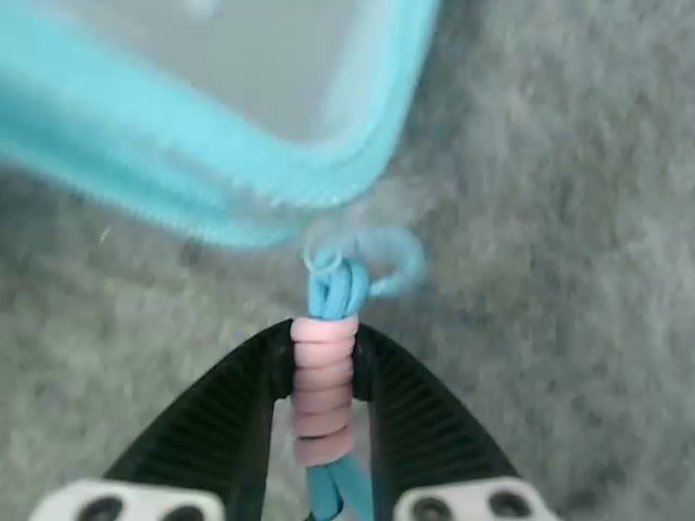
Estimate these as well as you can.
<question>Let me know the depth of point (594, 338). [cm]</question>
<answer>17.8cm</answer>
<question>Give me the direct distance from point (17, 199) to point (594, 338). [cm]</question>
<answer>19.8cm</answer>
<question>how far away is point (123, 64) from the camera in this shot
[cm]</question>
<answer>15.1cm</answer>
<question>Point (449, 434) or point (21, 293): which one is farther away from the camera?</question>
<answer>point (21, 293)</answer>
<question>From where this photo was taken, how far away is point (305, 251)? [cm]</question>
<answer>15.7cm</answer>
